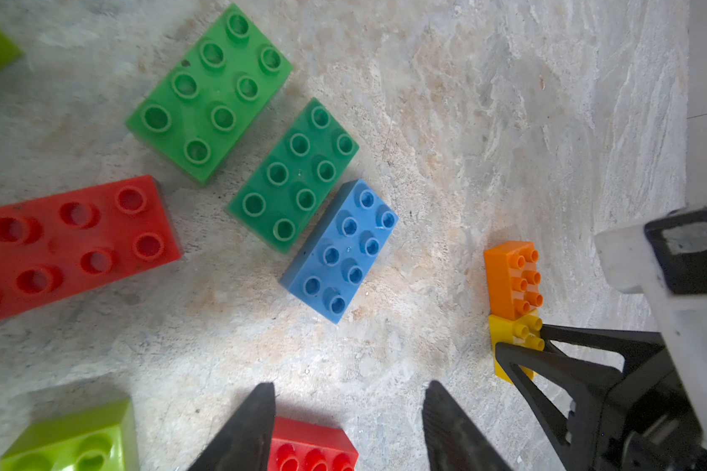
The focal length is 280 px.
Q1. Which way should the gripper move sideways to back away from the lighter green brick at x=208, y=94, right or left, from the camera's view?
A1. Right

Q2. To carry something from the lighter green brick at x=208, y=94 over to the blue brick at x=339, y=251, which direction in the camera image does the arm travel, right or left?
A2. Right

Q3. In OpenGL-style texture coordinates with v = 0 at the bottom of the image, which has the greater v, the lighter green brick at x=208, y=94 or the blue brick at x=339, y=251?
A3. The lighter green brick

